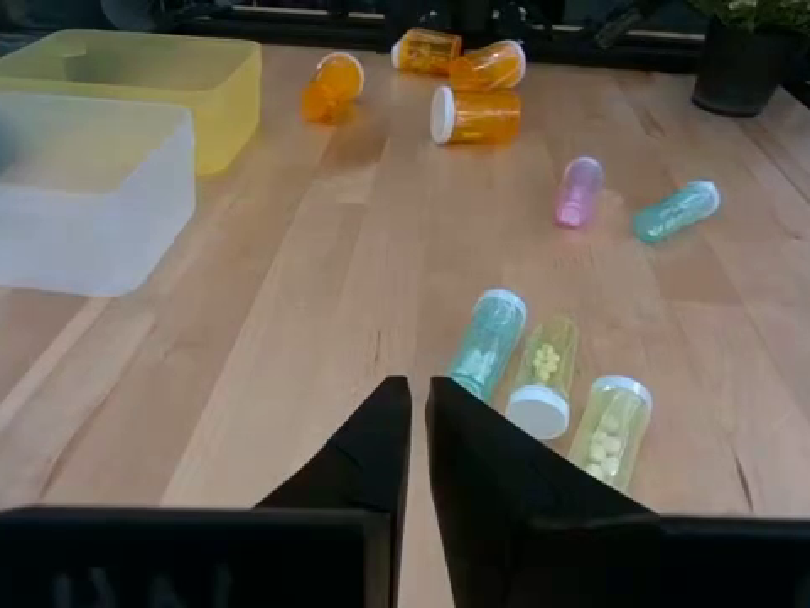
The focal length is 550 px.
sideways move to the pink bottle = 0.14 meters right
the white cap near (537,411) offset left or right of the gripper = 0.06 meters right
TCP approach offset of the white cap near (537,411) = 0.11 meters
the pink bottle along-axis offset from fingertips = 0.31 meters
